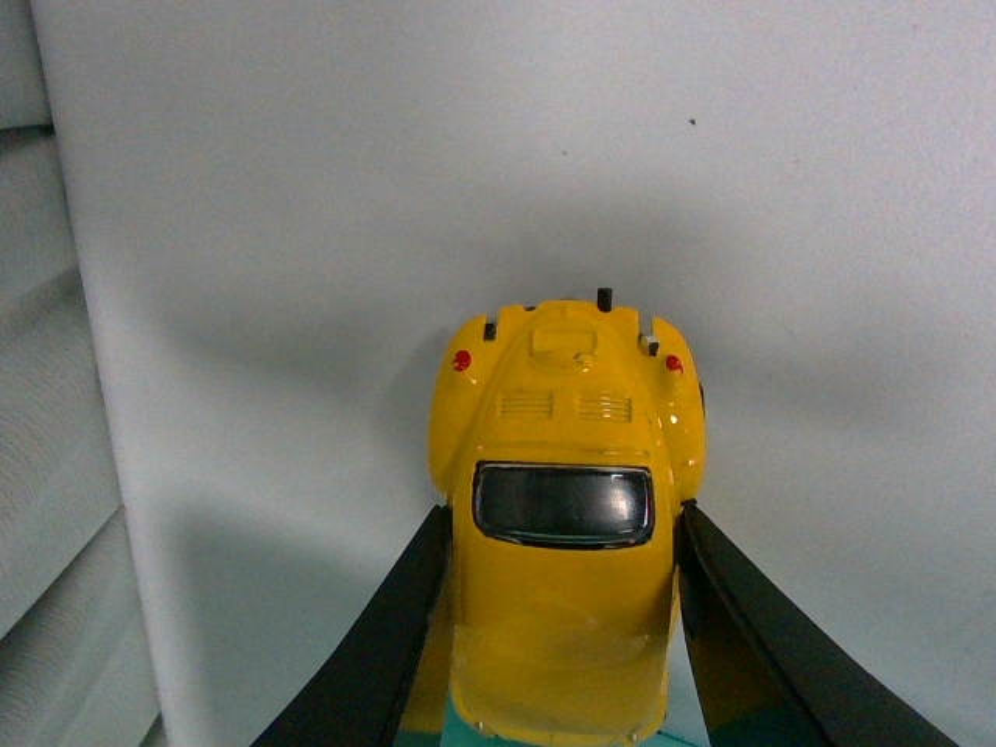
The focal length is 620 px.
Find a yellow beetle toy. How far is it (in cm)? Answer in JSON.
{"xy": [564, 515], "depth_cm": 8.6}
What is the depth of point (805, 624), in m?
0.072
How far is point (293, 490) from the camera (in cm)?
16.5
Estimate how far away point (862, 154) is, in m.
0.095
